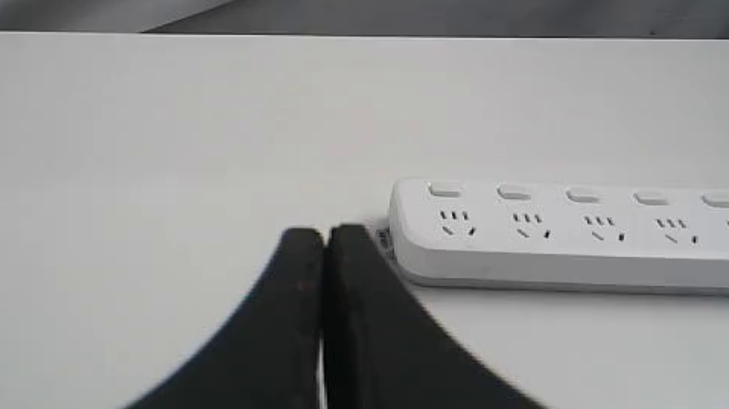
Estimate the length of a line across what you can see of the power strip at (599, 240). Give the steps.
Actual span ≈ 6.0 cm
Opposite edges: (598, 290), (602, 187)
Apparent span = √((602 − 598)² + (290 − 187)²) = 103 px
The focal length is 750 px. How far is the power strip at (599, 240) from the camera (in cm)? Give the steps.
Depth = focal length × actual span / apparent span = 750 × 6.0 / 103 = 43.7 cm
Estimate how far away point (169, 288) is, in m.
0.39
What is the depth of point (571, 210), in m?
0.41
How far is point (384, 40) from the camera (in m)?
0.71
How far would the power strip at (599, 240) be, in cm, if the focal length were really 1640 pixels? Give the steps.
Depth = focal length × actual span / apparent span = 1640 × 6.0 / 103 = 95.5 cm
